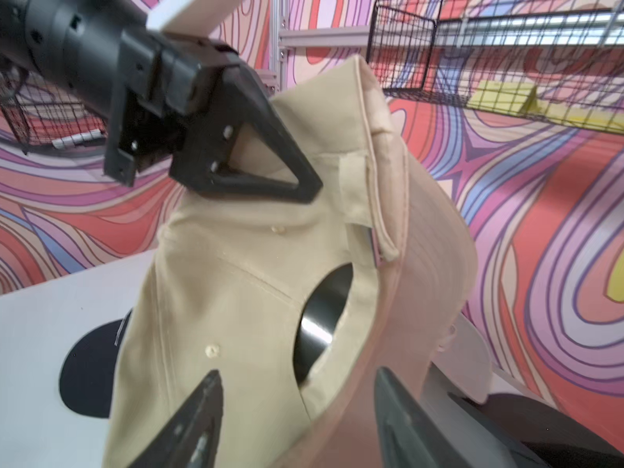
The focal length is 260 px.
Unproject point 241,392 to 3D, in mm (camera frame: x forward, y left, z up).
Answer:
(136, 37, -78)

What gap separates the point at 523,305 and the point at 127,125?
55.6 centimetres

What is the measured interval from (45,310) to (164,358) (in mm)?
521

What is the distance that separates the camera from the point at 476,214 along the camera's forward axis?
462 millimetres

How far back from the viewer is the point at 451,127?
46.2 centimetres

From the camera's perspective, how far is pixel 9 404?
33.9 cm

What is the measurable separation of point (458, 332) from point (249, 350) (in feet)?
1.468

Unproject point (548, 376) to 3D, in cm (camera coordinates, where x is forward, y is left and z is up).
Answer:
(43.4, -37.6, -21.2)

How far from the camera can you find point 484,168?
43.9 cm

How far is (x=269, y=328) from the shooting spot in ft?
0.527

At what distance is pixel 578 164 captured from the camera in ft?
1.175

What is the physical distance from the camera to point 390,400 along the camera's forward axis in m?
0.081

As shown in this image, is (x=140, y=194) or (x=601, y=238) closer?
(x=601, y=238)

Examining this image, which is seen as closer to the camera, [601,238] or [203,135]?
[203,135]

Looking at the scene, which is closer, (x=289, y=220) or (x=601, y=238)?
(x=289, y=220)

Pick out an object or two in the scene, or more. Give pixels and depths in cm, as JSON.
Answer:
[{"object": "strap", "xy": [356, 189], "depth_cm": 12.3}]

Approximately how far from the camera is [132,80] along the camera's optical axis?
0.102 meters

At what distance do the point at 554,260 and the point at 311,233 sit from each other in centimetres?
42.4
